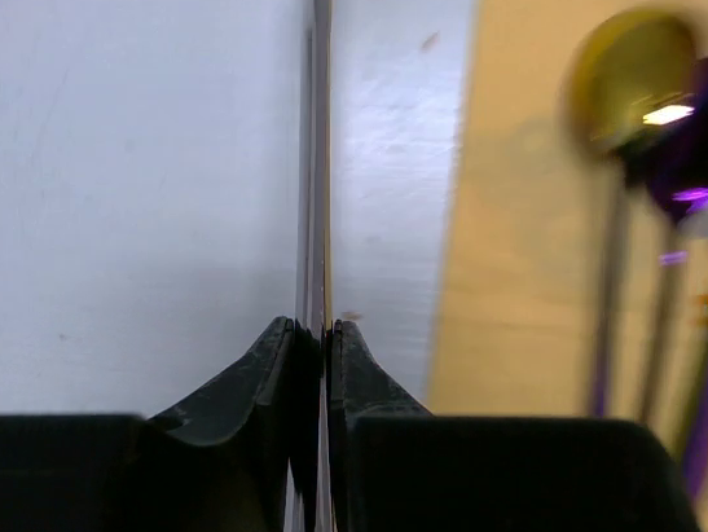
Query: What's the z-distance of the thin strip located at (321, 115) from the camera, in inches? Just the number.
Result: 7.1
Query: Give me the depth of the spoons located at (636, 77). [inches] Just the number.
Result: 6.7
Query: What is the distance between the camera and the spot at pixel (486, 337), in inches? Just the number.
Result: 7.2
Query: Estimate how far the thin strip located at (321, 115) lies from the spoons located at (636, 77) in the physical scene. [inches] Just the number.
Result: 4.2
